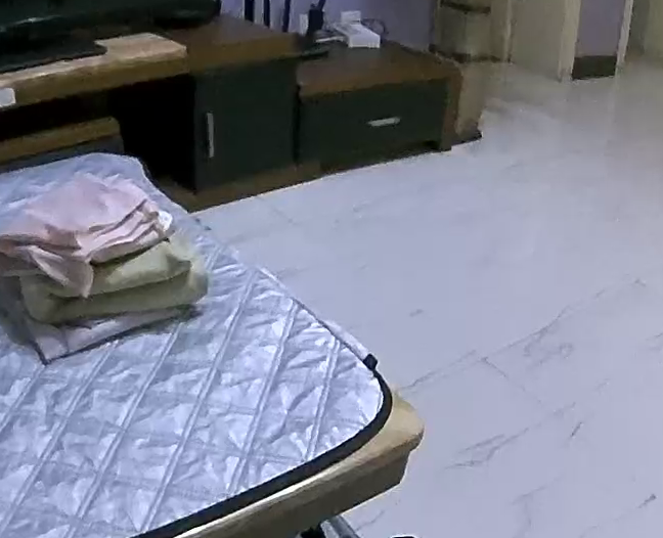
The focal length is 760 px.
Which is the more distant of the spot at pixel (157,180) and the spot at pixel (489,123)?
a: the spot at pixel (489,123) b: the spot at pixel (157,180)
a
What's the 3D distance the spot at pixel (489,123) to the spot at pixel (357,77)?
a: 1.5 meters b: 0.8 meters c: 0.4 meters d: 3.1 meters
b
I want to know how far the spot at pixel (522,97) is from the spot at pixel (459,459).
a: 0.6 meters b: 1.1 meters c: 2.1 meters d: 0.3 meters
c
